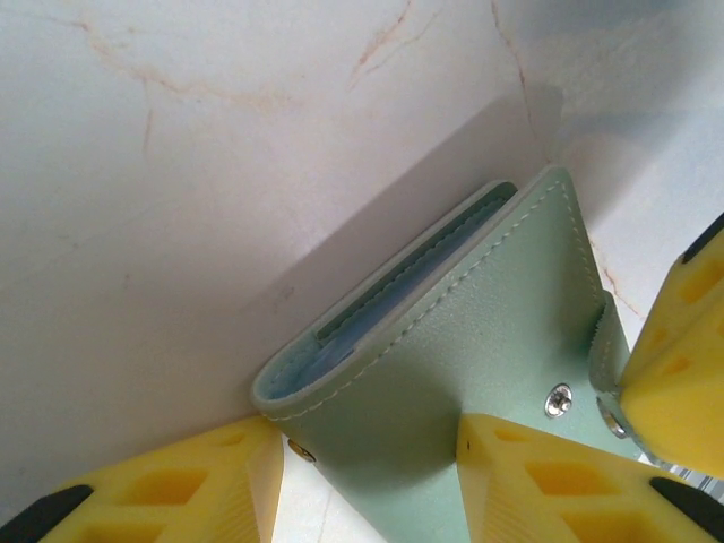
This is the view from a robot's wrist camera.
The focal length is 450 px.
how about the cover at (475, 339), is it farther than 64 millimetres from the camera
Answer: Yes.
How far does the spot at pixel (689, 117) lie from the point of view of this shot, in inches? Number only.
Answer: 5.8
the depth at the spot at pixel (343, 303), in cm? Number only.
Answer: 9.3
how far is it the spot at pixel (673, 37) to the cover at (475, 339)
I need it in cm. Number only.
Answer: 11.8
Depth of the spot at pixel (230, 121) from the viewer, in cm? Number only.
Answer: 7.5
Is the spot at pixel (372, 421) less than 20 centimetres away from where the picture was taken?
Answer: Yes.
